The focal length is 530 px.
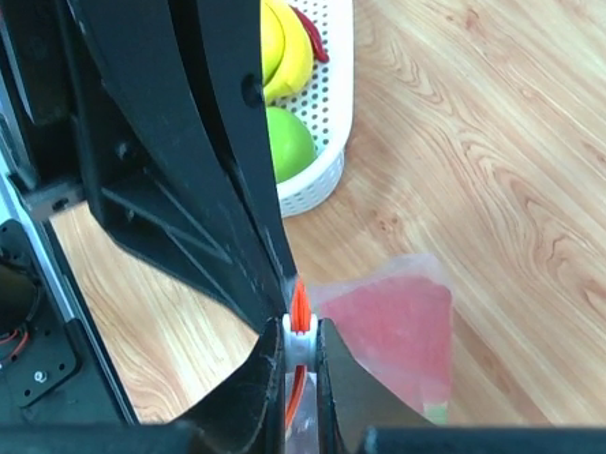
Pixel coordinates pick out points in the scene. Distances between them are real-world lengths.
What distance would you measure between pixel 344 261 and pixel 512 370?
0.158 metres

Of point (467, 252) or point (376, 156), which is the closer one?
point (467, 252)

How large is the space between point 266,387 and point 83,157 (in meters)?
0.100

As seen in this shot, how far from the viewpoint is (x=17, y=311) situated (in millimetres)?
482

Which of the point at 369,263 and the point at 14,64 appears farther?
the point at 369,263

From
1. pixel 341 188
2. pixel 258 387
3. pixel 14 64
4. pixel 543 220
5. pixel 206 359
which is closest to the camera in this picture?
pixel 258 387

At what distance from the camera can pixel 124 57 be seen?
120mm

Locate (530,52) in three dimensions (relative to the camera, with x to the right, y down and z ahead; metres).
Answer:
(0.206, -0.158, 0.485)

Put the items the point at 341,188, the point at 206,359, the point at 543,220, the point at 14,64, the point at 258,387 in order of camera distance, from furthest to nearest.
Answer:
the point at 341,188 > the point at 206,359 > the point at 543,220 > the point at 14,64 > the point at 258,387

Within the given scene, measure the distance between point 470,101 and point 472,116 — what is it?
0.053ft

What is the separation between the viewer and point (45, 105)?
0.137m

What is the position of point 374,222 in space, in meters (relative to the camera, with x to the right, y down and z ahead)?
(0.062, -0.003, 0.460)

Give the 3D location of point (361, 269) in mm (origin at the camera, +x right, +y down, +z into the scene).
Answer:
(49, 36, 445)

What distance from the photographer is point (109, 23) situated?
0.115 metres

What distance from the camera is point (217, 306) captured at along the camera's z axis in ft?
1.541

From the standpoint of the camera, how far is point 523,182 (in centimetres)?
43.7

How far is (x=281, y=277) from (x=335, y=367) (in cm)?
5.5

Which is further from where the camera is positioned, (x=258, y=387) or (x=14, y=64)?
(x=14, y=64)

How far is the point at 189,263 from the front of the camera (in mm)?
178

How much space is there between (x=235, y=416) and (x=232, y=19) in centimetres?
9.8

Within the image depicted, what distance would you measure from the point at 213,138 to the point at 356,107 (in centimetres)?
38.5

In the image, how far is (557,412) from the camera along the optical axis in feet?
1.185

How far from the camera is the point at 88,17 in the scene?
0.364ft
